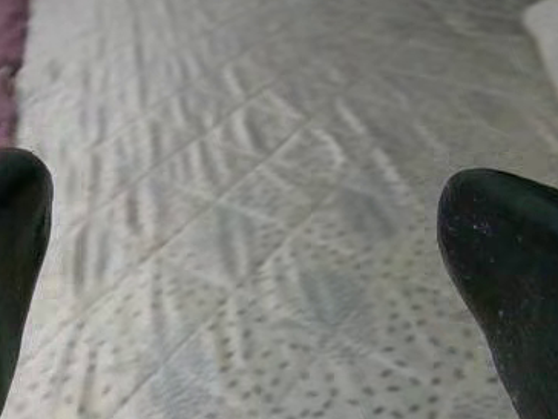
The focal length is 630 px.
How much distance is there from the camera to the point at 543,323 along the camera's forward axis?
0.268ft

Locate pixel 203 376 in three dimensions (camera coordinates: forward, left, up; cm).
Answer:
(52.4, 6.4, -13.7)

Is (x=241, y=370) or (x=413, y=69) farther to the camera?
(x=413, y=69)

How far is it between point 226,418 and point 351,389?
102 millimetres

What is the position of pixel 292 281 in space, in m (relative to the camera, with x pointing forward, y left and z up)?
(0.604, -0.011, -0.067)

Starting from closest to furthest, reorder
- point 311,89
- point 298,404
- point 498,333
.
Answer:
point 498,333 → point 298,404 → point 311,89

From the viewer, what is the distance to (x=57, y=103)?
2.830ft

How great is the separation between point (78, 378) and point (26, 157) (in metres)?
0.472

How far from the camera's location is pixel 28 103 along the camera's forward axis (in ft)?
2.834

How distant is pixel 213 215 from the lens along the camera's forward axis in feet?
2.223

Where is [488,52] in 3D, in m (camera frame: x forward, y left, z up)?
(0.964, -0.314, 0.237)

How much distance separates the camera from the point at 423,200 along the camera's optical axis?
69.5 cm

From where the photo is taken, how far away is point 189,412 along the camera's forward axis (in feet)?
1.640

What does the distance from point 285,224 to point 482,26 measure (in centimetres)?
58.4

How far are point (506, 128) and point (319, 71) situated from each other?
271mm

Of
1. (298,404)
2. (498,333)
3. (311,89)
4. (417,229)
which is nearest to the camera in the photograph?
(498,333)

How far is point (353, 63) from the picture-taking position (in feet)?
3.099

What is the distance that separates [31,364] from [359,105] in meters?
0.531

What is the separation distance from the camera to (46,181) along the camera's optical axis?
98mm

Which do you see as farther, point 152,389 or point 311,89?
point 311,89

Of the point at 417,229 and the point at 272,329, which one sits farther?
the point at 417,229

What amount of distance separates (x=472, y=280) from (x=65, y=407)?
18.61 inches

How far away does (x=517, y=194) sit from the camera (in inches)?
3.53
